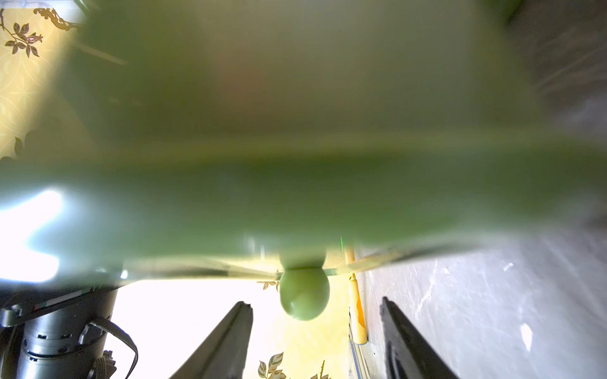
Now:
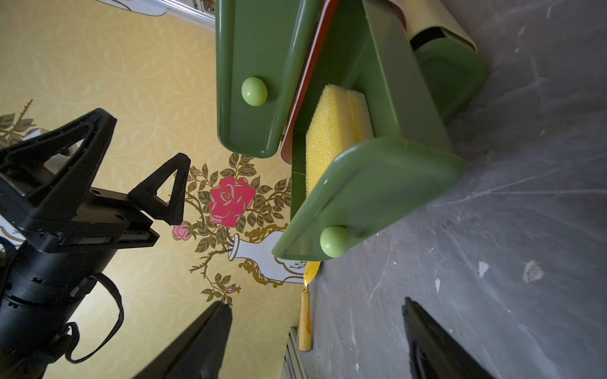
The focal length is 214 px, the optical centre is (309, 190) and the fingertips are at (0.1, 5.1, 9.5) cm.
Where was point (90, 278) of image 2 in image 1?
[90, 324]
